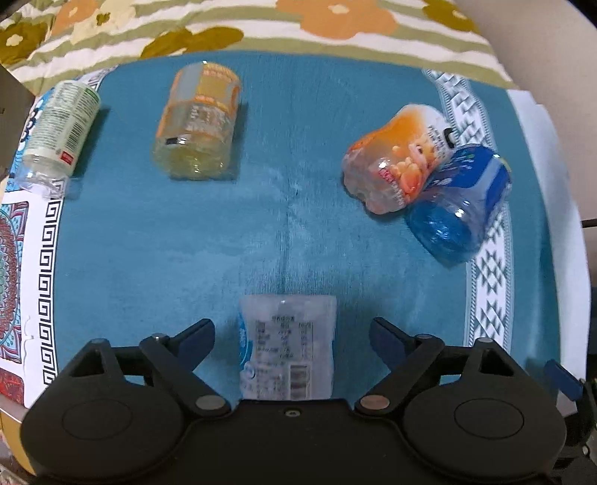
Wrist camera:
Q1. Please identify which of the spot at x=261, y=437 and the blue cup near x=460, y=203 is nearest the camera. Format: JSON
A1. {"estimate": "spot at x=261, y=437"}

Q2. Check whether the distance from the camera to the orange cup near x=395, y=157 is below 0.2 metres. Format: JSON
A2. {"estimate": true}

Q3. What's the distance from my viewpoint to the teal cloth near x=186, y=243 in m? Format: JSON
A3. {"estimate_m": 0.207}

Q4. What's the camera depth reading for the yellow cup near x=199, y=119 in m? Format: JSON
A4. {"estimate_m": 0.160}

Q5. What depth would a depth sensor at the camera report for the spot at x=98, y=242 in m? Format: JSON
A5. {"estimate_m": 0.201}

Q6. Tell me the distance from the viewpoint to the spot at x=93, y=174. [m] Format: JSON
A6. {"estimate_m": 0.206}

